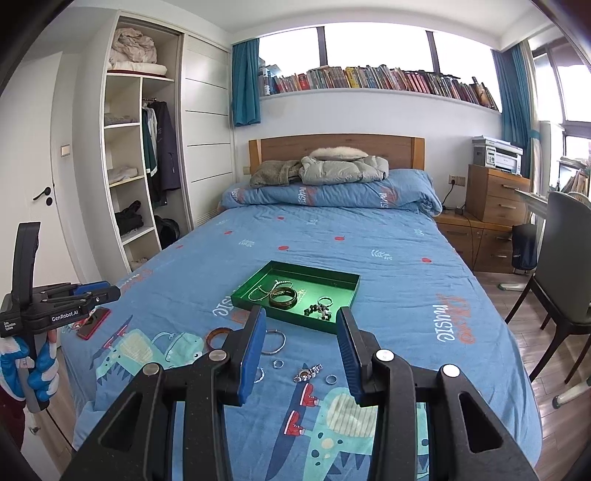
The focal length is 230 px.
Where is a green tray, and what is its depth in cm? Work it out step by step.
Position in the image: (313, 283)
Edge pixels: (245, 282), (350, 305)
Apparent span = √((350 − 245)² + (305 − 282)²) = 107 px
Actual span ≈ 30.6 cm
Distance from the camera = focal length × actual span ÷ apparent span = 230 × 30.6 ÷ 107 = 65.8 cm
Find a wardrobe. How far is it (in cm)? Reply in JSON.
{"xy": [194, 87], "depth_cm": 136.1}
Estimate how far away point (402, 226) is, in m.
1.122
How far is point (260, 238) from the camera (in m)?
1.034
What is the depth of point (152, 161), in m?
1.280
